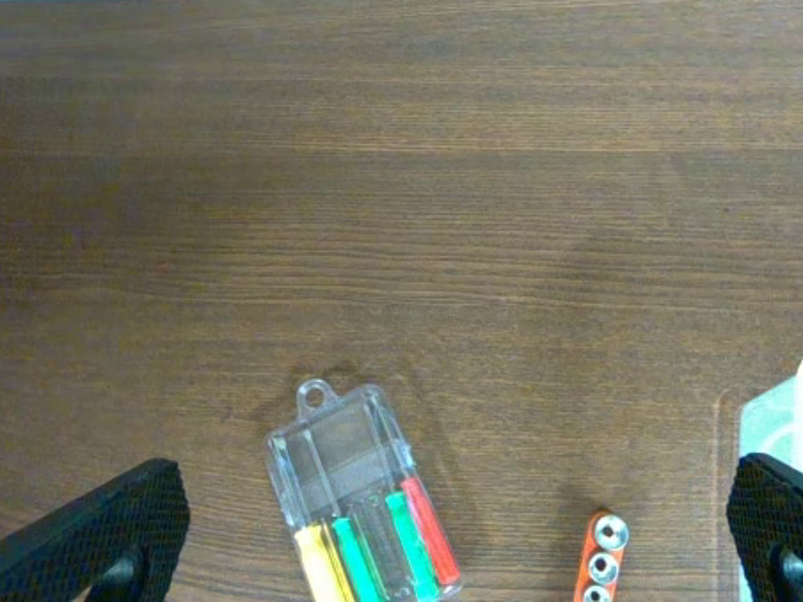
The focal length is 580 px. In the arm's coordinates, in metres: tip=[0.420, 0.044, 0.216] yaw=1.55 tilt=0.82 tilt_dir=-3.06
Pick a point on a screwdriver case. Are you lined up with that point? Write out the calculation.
Screwdriver case: at (372, 542)
Spot straight below the gripper: (504, 498)
Gap right in the picture: about -0.069 m
Gap up in the picture: about -0.022 m
Picture right, in the arm's axes = (cos(yaw), sin(yaw)) = (cos(1.55), sin(1.55)) = (0.021, 1.000)
Picture up, in the arm's axes = (-sin(yaw), cos(yaw)) = (-1.000, 0.021)
Move = gap right * picture right + gap up * picture up = -0.069 * (0.021, 1.000) + (-0.022) * (-1.000, 0.021) = (0.021, -0.069) m
New position = tip + move = (0.420, 0.044) + (0.021, -0.069) = (0.441, -0.025) m
Length of the move = sqrt(0.021^2 + (-0.069)^2) = 0.072 m
Lined up (within 0.02 m)? 0.072 >= 0.02, so no
